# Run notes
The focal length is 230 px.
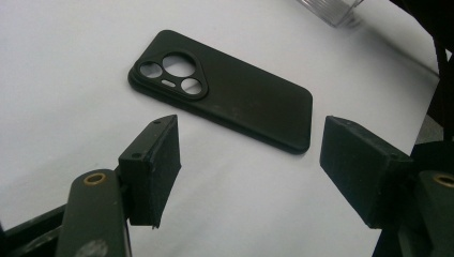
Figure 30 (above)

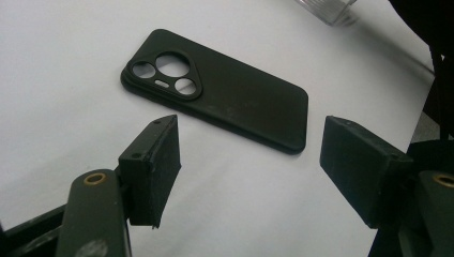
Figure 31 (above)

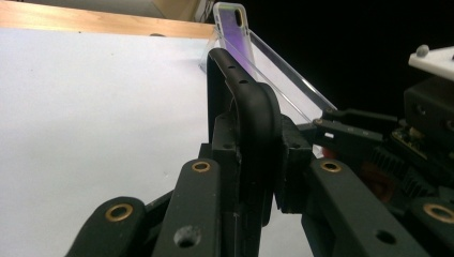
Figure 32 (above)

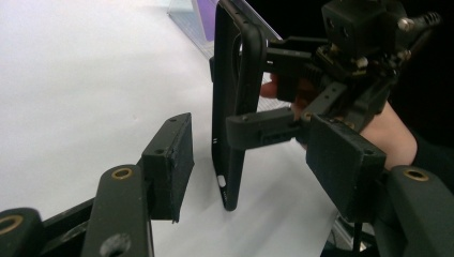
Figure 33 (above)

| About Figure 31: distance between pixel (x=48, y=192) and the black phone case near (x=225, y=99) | 13.8cm |
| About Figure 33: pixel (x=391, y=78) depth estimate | 15.3cm |
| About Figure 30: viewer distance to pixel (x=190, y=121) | 19.1cm |
